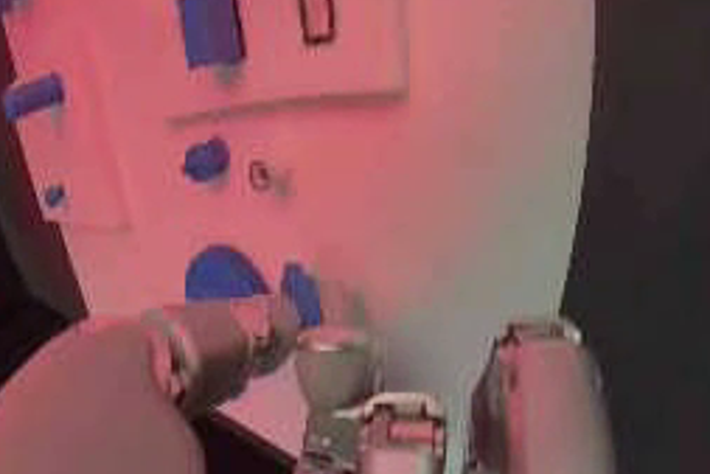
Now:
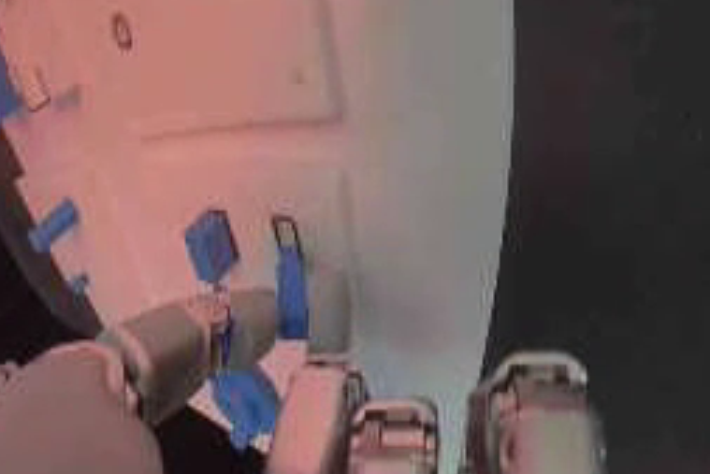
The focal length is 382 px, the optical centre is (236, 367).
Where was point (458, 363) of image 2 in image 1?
[556, 156]
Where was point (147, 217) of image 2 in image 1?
[137, 61]
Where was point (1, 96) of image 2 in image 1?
out of view
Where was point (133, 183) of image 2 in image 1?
[127, 19]
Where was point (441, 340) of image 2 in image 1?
[530, 119]
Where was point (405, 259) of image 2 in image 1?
out of view
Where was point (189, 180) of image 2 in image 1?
out of view
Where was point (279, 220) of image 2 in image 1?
out of view
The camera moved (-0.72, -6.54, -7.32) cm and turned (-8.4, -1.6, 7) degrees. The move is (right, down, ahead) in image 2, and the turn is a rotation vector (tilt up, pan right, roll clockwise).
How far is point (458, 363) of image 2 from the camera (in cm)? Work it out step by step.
Same point in image 1: (556, 156)
Lens distortion: too large to triangulate
Depth ≈ 13.8 cm
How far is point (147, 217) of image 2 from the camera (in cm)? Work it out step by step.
Same point in image 1: (137, 61)
Lens distortion: too large to triangulate
Depth ≈ 21.8 cm
